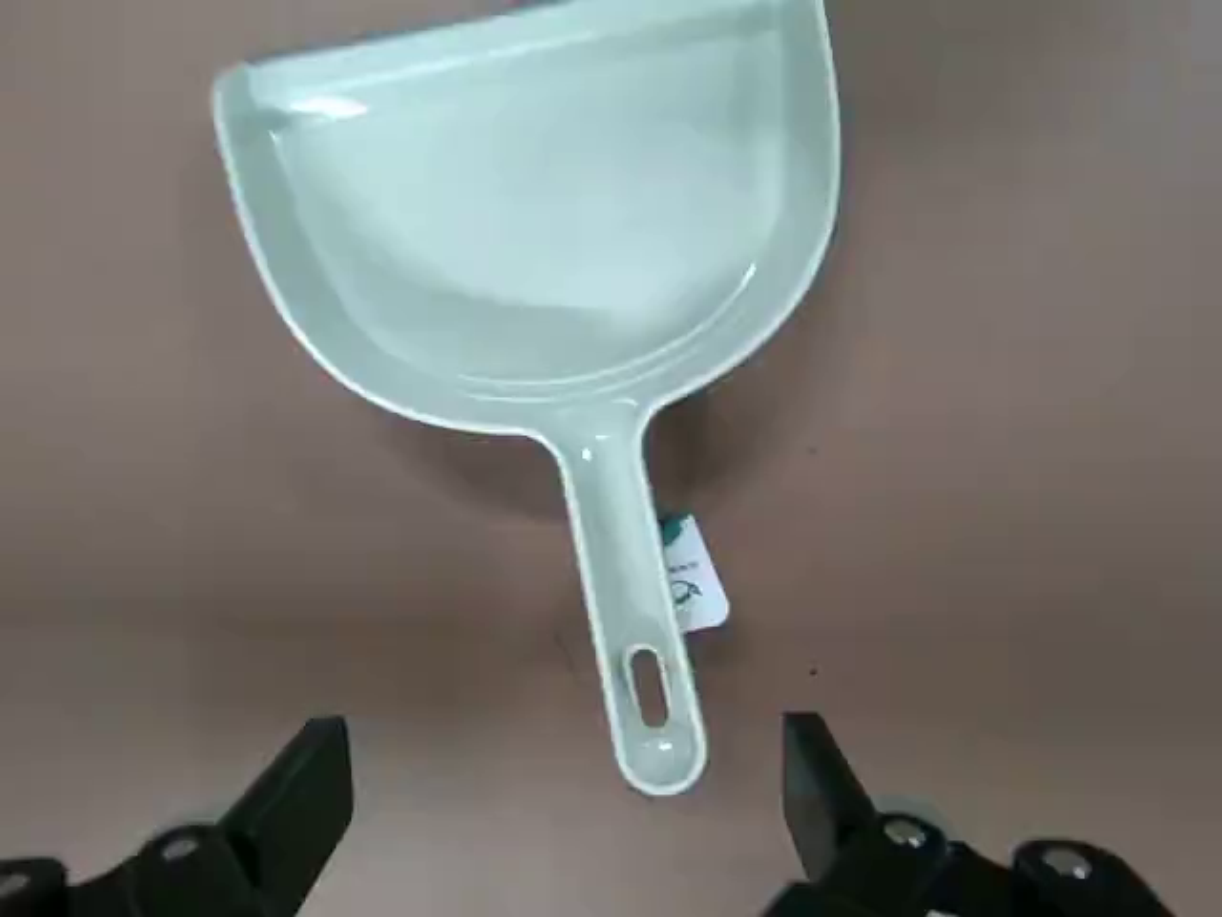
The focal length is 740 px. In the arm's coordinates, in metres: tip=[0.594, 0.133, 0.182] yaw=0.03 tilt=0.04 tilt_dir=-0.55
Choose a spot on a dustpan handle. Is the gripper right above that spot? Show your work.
Dustpan handle: at (596, 444)
Going straight down, the gripper lands at: (580, 580)
Gap right in the picture: about 0.006 m
Gap up in the picture: about 0.046 m
Picture right, in the arm's axes = (cos(yaw), sin(yaw)) = (cos(0.03), sin(0.03)) = (1.000, 0.030)
Picture up, in the arm's axes = (-sin(yaw), cos(yaw)) = (-0.030, 1.000)
Move = gap right * picture right + gap up * picture up = 0.006 * (1.000, 0.030) + 0.046 * (-0.030, 1.000) = (0.005, 0.046) m
Target = tip + move = (0.594, 0.133) + (0.005, 0.046) = (0.599, 0.179) m
Length of the move = sqrt(0.005^2 + 0.046^2) = 0.046 m
Lined up (within 0.02 m)? 0.046 >= 0.02, so no
